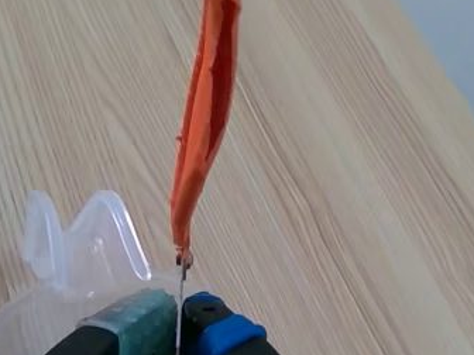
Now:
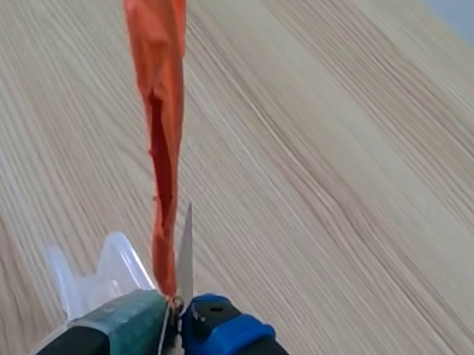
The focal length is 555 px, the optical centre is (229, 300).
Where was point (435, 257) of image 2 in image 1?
[389, 275]
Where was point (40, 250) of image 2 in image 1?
[3, 189]
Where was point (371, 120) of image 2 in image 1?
[352, 130]
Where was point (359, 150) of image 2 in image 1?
[336, 156]
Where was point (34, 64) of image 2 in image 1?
out of view
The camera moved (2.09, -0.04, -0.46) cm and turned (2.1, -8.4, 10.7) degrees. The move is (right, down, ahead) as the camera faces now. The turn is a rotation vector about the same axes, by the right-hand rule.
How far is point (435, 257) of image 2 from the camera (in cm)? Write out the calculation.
Match in image 1: (389, 275)
Lens distortion: small
Without the rotation = (389, 275) rotated by (-2.1, 8.4, -10.7) degrees = (475, 256)
Shift in x = 475 - 435 = 40 px
Pixels from centre = 475 - 229 = 246 px
Depth = (focal length * move right - pixels from centre * move ahead) / shift = (555 * 2.09 - 246 * (-0.46)) / 40 = (1159.95 - (-113.16)) / 40 = 1273.11 / 40 = 31.8 cm
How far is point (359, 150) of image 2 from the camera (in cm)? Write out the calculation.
Match in image 1: (336, 156)
Lens distortion: small
Without the rotation = (336, 156) rotated by (-2.1, 8.4, -10.7) degrees = (393, 147)
Shift in x = 393 - 359 = 34 px
Pixels from centre = 393 - 229 = 164 px
Depth = (focal length * move right - pixels from centre * move ahead) / shift = (555 * 2.09 - 164 * (-0.46)) / 34 = (1159.95 - (-75.44)) / 34 = 1235.39 / 34 = 36.3 cm
